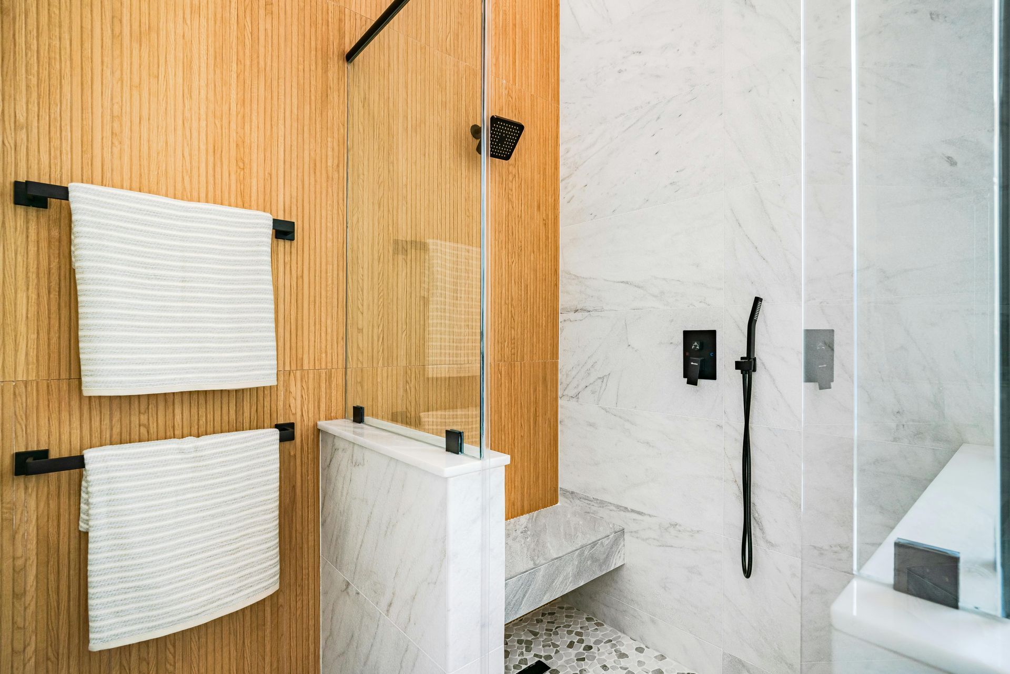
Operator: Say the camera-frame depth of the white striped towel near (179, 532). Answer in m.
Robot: 1.24 metres.
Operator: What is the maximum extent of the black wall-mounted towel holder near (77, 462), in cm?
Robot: 60 centimetres.
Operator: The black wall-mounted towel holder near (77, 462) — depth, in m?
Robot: 1.21 metres.
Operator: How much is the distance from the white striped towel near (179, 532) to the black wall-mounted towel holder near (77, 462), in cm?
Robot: 27 centimetres.
